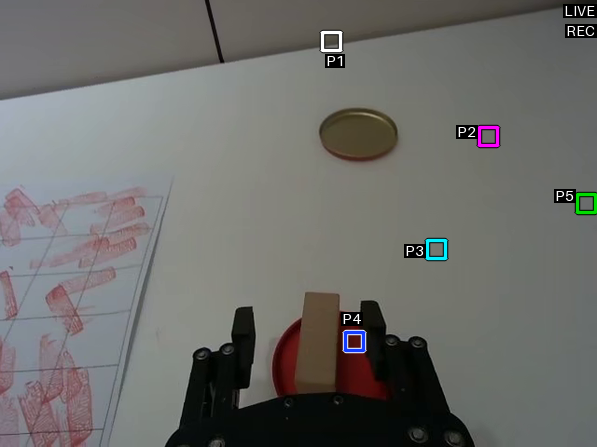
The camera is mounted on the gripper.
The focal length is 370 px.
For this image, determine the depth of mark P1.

409 millimeters from the camera.

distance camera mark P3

Roughly 245 millimeters from the viewpoint.

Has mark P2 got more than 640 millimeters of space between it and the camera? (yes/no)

No.

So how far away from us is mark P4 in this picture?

205 millimeters.

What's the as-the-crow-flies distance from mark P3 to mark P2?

Close to 128 millimeters.

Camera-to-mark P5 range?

258 millimeters, roughly.

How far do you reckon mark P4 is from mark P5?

roughly 198 millimeters

